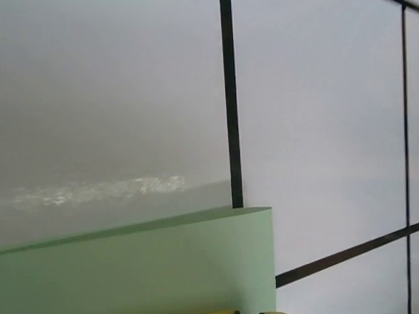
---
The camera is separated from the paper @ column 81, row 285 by eight centimetres.
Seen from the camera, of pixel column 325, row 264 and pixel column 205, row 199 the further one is pixel column 325, row 264.
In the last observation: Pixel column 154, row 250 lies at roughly eight centimetres from the camera.
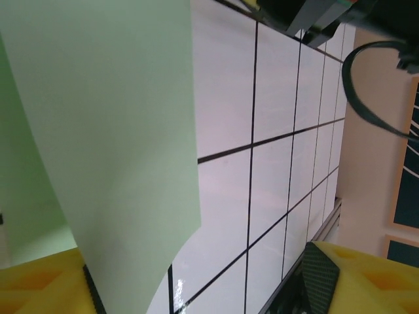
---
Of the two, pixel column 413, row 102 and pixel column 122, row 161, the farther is pixel column 413, row 102.
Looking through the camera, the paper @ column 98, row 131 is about eleven centimetres away.
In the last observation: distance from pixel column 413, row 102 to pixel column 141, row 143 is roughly sixty centimetres
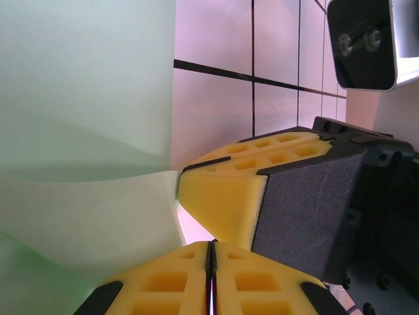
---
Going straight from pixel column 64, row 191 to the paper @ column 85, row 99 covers three centimetres.
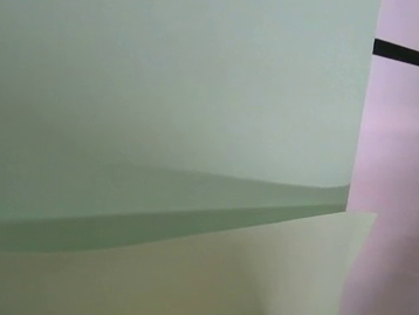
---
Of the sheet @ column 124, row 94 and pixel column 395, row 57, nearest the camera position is the sheet @ column 124, row 94.
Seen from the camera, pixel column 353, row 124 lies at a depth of eleven centimetres.
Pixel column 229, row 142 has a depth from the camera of nine centimetres.
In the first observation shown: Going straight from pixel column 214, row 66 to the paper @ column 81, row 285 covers six centimetres.
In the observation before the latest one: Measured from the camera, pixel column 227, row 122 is sixteen centimetres away.
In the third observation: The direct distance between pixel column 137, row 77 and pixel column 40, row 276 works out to eight centimetres.
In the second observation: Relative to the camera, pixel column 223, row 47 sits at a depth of seventeen centimetres.
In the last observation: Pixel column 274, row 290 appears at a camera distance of ten centimetres.
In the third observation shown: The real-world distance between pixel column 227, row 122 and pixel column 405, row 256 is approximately eleven centimetres.
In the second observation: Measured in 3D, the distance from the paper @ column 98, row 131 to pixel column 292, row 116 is twenty-three centimetres.
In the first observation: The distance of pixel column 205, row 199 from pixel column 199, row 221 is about one centimetre.
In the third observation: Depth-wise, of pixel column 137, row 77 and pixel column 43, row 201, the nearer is pixel column 43, row 201.
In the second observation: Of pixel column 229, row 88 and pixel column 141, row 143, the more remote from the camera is pixel column 229, row 88.
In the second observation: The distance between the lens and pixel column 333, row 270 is seven centimetres.
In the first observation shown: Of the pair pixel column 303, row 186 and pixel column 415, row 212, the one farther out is pixel column 415, row 212.
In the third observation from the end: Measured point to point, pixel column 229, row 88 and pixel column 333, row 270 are fourteen centimetres apart.
